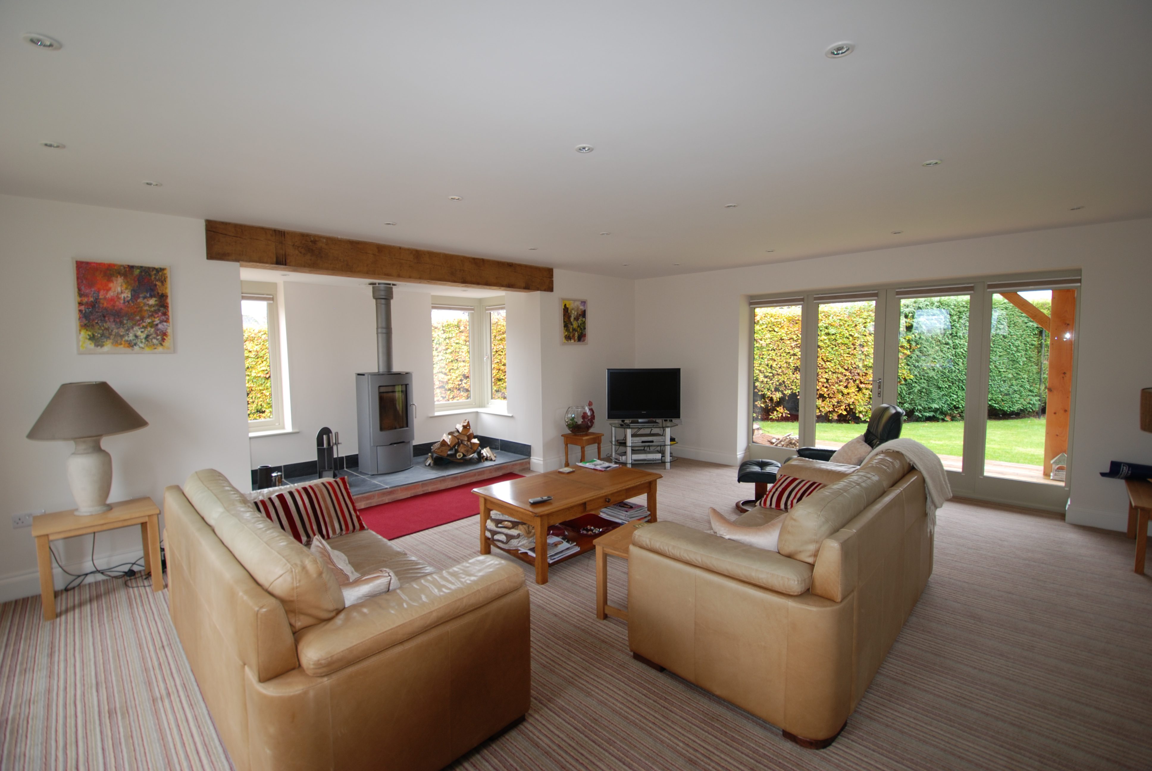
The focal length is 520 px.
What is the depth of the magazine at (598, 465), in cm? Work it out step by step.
Edges: (581, 461), (616, 468)
Physical span ≈ 30.9 cm
Span in pixels = √((616 - 581)² + (468 - 461)²) = 36 px
Distance = focal length · physical span / span in pixels = 520 · 30.9 / 36 = 446.3 cm
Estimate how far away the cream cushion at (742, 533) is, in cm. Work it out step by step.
Edges: (708, 510), (786, 516)
Physical span ≈ 32.9 cm
Span in pixels = √((786 - 708)² + (516 - 510)²) = 78 px
Distance = focal length · physical span / span in pixels = 520 · 32.9 / 78 = 219.3 cm
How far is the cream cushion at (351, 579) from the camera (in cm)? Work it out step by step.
Edges: (311, 546), (398, 588)
Physical span ≈ 36.8 cm
Span in pixels = √((398 - 311)² + (588 - 546)²) = 97 px
Distance = focal length · physical span / span in pixels = 520 · 36.8 / 97 = 197.3 cm
